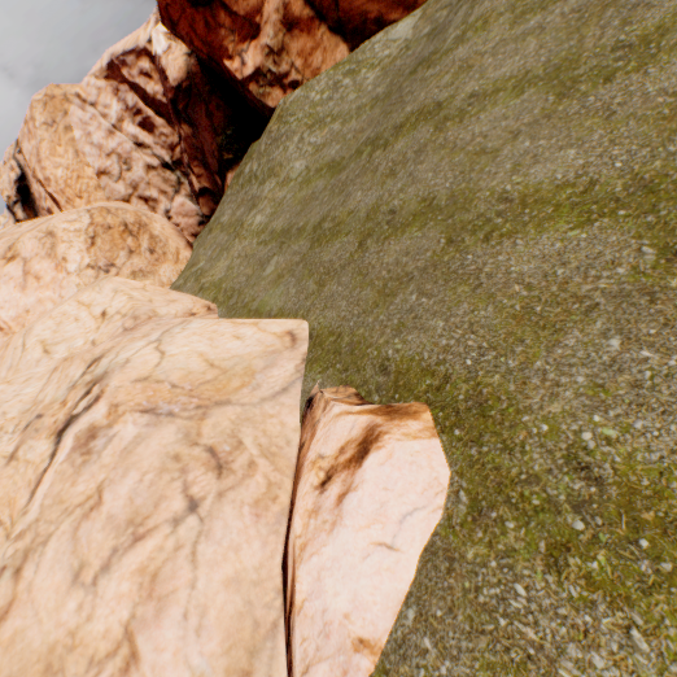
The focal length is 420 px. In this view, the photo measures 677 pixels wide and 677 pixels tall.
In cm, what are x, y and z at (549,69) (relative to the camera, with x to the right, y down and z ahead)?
(380, -486, 813)

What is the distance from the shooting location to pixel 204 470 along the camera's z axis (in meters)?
6.30

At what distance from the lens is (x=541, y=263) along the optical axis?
5.24 m

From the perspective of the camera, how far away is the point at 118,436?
7026 millimetres

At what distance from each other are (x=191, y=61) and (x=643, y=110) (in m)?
35.0

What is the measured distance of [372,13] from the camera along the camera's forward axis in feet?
67.8

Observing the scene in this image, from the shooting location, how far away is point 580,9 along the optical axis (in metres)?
8.64

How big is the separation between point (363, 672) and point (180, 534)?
3105 millimetres

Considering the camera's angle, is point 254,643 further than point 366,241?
No

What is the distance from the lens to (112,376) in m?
8.42

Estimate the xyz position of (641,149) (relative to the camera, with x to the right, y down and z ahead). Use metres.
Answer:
(3.61, -2.24, 5.39)

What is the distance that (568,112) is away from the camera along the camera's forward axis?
6.91m

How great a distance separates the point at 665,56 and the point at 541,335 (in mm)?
4695

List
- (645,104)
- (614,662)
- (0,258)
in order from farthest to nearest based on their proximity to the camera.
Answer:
(0,258)
(645,104)
(614,662)

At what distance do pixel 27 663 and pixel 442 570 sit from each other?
208 inches

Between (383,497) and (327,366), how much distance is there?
334cm

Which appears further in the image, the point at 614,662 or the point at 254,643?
the point at 254,643

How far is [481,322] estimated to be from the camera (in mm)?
5252

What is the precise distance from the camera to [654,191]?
4860mm

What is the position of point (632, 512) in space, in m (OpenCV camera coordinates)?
(2.15, 1.29, 3.14)

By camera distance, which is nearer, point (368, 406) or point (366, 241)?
point (368, 406)

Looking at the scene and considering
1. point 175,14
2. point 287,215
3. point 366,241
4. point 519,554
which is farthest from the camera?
point 175,14

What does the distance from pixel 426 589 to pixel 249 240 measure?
1690 cm
